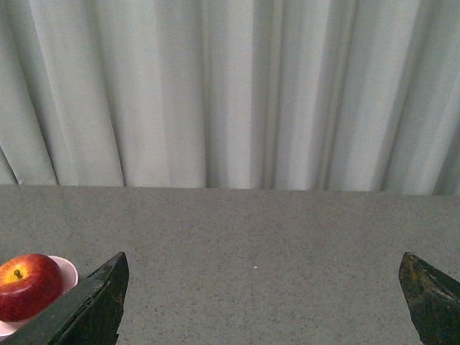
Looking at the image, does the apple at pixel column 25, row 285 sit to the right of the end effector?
no
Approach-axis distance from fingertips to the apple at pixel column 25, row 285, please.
Close to 0.191 metres.
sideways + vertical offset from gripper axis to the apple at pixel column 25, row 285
Shift 0.244 metres to the left and 0.216 metres down.
